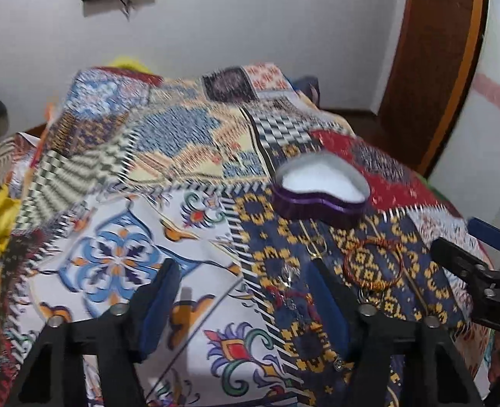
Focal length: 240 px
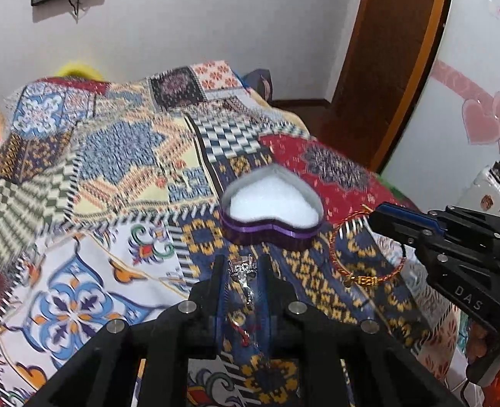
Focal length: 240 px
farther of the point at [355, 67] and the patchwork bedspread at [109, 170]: the point at [355, 67]
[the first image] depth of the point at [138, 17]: 87.8 centimeters
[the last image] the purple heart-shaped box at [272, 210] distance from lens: 23.0 centimeters
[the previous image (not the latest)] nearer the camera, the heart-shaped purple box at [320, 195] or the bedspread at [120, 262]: the bedspread
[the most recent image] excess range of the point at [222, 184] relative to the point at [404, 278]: 8.3 centimeters
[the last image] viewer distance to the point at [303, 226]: 20.5 centimeters
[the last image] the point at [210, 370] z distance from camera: 12.0 centimeters
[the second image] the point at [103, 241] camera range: 19.1 centimeters
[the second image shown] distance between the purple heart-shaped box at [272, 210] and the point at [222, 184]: 8.2 centimeters
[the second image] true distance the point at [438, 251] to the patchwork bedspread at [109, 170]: 33.1 centimeters
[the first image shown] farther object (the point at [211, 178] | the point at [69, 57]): the point at [69, 57]
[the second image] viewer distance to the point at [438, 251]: 10.6 centimeters
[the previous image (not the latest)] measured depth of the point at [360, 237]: 21.3 centimeters
